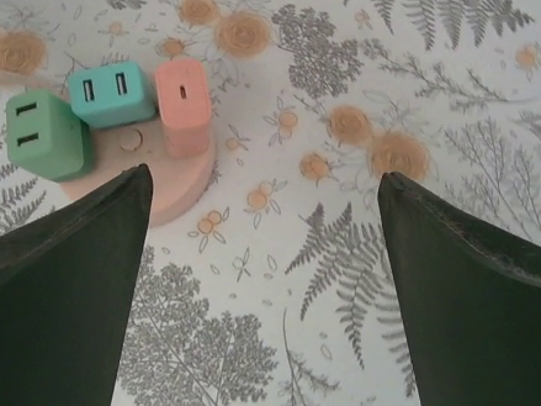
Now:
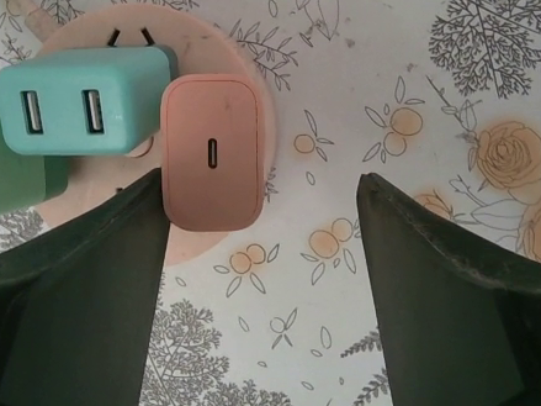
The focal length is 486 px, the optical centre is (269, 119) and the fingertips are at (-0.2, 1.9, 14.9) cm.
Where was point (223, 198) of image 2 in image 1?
[192, 114]
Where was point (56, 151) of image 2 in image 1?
[100, 111]
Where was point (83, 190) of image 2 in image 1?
[97, 172]
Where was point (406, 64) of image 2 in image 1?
[280, 90]
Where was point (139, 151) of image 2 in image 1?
[133, 144]
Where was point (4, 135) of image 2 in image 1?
[71, 107]
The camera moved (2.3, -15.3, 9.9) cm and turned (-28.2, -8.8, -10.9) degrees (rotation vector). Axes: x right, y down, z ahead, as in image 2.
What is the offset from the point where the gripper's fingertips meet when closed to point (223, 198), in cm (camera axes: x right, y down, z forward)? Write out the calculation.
In image 1: (192, 114)
Lens distortion: small
Corrected for the turn = (192, 114) rotated by (28.2, 8.8, 10.9) degrees = (291, -155)
Disparity in y = -155 - 198 = -353 px
Pixels from centre = -155 - 119 = -274 px
Depth = (focal length * move down - pixels from centre * move ahead) / disparity = (486 * (-15.3) - (-274) * 9.9) / (-353) = (-7435.8 - (-2712.6)) / (-353) = -4723.2 / (-353) = 13.4 cm
Right of the camera = (x - centre x) * depth / focal length = (223 - 269) * 13.4 / 486 = -1.3 cm
Down from the camera = (y - centre y) * depth / focal length = (198 - 119) * 13.4 / 486 = 2.2 cm
From the fingertips = (right, down, depth) - fingertips = (-1.3, 2.2, 13.4) - (-0.2, 1.9, 14.9) = (-1.1, 0.3, -1.5) cm
Would the fingertips close on that exact spot? yes
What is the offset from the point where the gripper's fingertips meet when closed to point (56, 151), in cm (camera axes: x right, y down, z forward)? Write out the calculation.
In image 1: (100, 111)
Lens distortion: small
Corrected for the turn = (100, 111) rotated by (28.2, 8.8, 10.9) degrees = (191, -175)
Disparity in y = -175 - 151 = -326 px
Pixels from centre = -175 - 119 = -294 px
Depth = (focal length * move down - pixels from centre * move ahead) / disparity = (486 * (-15.3) - (-294) * 9.9) / (-326) = (-7435.8 - (-2910.6)) / (-326) = -4525.2 / (-326) = 13.9 cm
Right of the camera = (x - centre x) * depth / focal length = (56 - 269) * 13.9 / 486 = -6.1 cm
Down from the camera = (y - centre y) * depth / focal length = (151 - 119) * 13.9 / 486 = 0.9 cm
From the fingertips = (right, down, depth) - fingertips = (-6.1, 0.9, 13.9) - (-0.2, 1.9, 14.9) = (-5.9, -1.0, -1.0) cm
Would the fingertips close on that exact spot? no
